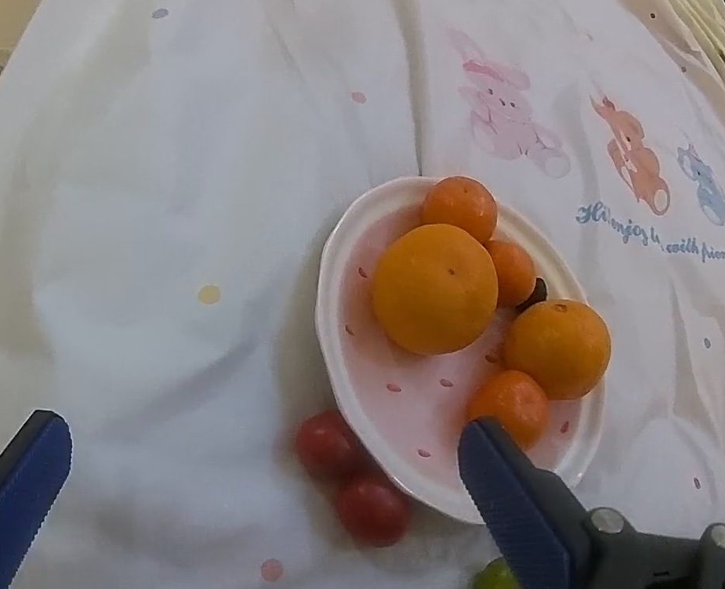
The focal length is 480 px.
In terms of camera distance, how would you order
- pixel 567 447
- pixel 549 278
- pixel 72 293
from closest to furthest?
pixel 72 293, pixel 567 447, pixel 549 278

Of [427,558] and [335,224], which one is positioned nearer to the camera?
[427,558]

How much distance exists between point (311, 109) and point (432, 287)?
0.466 feet

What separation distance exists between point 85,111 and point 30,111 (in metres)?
0.044

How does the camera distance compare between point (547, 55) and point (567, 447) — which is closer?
point (567, 447)

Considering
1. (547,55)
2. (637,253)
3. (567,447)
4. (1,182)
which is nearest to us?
(1,182)

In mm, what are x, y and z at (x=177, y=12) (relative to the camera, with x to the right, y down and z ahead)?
(-106, -175, 245)

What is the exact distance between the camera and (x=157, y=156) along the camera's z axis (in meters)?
0.215

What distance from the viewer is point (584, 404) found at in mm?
270

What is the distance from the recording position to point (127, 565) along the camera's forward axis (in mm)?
148

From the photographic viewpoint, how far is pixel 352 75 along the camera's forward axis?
313mm

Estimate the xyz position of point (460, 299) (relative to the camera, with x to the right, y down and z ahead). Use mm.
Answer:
(45, 2, 219)

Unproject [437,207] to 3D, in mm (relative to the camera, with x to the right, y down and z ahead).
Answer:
(42, -46, 258)

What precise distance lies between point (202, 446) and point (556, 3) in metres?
0.664

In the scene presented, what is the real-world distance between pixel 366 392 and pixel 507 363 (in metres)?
0.086

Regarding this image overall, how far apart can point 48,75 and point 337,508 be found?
0.284 meters

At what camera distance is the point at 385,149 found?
0.297m

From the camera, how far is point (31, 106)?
215mm

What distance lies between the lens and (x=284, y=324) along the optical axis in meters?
0.218

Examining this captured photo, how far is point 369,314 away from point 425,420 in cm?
6.2

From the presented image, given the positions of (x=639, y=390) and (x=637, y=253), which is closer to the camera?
(x=639, y=390)

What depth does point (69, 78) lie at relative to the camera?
221 millimetres

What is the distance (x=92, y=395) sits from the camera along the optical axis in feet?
0.538
